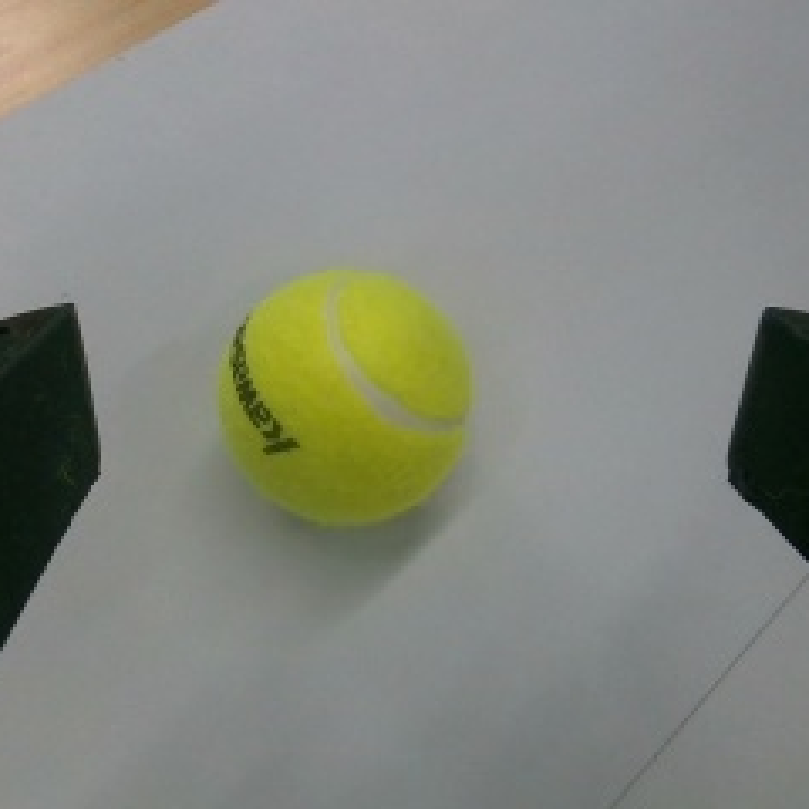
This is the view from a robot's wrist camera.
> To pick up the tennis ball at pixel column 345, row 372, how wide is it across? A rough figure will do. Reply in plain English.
Around 0.06 m across.
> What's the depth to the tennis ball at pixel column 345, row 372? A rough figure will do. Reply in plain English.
Looks like 0.17 m.
